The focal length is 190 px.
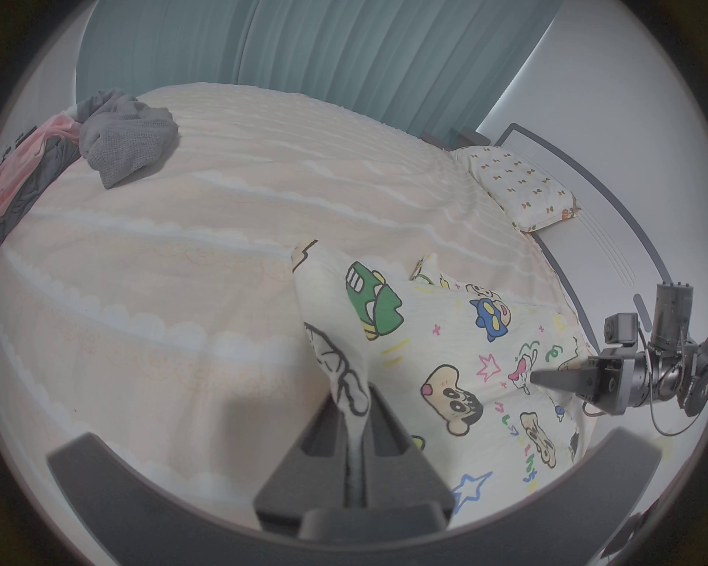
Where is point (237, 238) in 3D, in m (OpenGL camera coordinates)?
(-0.088, 0.034, -0.130)

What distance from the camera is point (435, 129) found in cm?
116.9

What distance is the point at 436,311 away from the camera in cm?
12.6

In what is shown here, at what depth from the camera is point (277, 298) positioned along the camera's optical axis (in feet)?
0.38

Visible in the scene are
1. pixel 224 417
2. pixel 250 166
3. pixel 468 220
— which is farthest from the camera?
pixel 468 220

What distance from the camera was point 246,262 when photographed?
4.81 inches

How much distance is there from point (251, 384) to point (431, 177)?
526 mm

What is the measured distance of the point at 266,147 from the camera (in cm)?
22.9

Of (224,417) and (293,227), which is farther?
(293,227)

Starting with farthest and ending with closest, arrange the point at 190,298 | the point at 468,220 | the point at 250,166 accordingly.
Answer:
1. the point at 468,220
2. the point at 250,166
3. the point at 190,298

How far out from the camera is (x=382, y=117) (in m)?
1.03

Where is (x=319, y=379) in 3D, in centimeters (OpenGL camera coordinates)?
(-1.8, -5.4, -9.9)

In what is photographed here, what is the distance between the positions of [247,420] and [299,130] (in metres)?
0.46

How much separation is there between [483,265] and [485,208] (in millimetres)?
370

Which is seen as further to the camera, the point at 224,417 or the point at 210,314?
the point at 210,314

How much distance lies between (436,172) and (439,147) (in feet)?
3.07

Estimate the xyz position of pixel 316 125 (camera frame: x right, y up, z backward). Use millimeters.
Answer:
(-86, 379, -377)

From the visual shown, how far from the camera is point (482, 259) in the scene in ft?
0.88

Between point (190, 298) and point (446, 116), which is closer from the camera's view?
point (190, 298)

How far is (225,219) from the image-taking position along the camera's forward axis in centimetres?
13.6

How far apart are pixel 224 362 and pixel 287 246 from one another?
0.304 feet

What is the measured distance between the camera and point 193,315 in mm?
91

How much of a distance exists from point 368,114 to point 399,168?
3.581 feet
